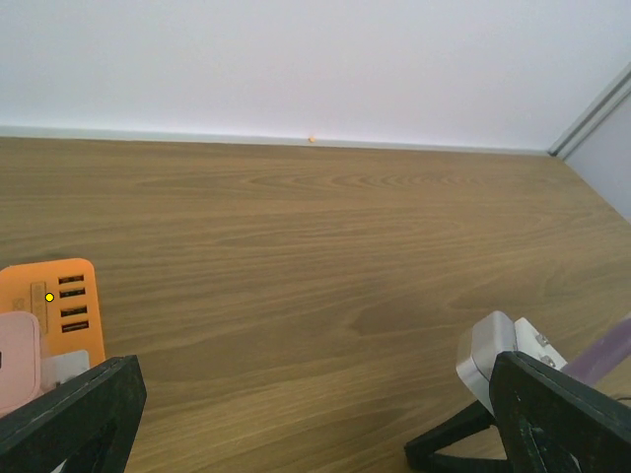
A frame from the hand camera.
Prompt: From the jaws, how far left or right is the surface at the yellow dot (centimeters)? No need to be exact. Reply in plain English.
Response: Probably 15 cm left.

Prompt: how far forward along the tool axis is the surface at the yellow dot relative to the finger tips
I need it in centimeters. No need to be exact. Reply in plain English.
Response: Approximately 11 cm.

